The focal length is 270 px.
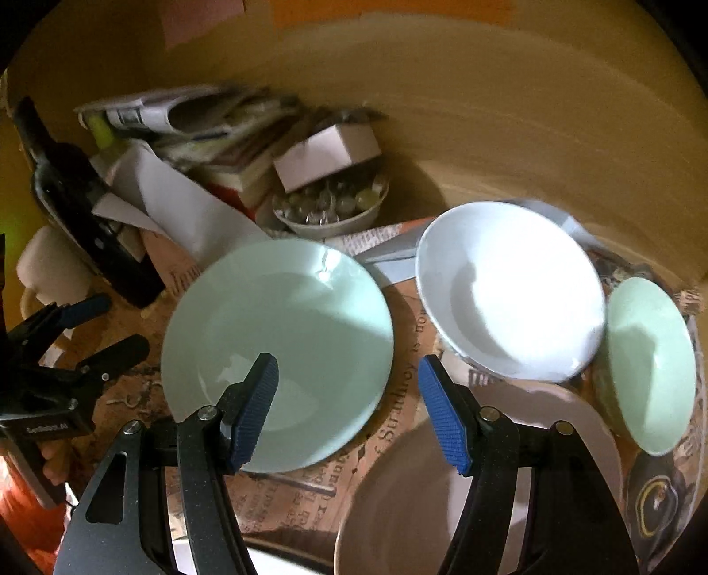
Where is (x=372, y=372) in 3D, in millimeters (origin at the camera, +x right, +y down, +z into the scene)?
(17, 50, 166)

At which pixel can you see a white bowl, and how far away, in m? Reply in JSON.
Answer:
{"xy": [508, 291], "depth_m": 0.193}

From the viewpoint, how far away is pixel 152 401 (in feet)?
0.579

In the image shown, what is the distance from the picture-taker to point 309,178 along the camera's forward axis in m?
0.208

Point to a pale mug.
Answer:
[48,265]

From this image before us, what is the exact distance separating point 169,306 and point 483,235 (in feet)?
0.956

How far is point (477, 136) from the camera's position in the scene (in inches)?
7.26

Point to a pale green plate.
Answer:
[278,349]

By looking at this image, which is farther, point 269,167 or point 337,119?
point 269,167

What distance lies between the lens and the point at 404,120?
20.4cm

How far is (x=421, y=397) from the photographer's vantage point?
0.163m

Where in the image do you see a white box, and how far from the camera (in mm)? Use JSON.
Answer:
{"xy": [327, 155], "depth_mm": 188}

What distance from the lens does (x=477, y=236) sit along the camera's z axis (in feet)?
0.640

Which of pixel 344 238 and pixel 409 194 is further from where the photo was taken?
pixel 409 194

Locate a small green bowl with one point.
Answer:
(651,362)

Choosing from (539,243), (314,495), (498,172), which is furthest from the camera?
(498,172)

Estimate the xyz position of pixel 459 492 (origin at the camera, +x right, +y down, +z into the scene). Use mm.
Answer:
(68, 120, 122)

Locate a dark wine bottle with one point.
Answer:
(89, 212)

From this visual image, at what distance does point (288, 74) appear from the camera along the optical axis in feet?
0.659

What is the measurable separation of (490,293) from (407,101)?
176mm

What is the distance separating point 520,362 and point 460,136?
0.188 metres

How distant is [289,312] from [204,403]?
0.099 metres

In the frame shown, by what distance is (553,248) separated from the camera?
16.6 cm
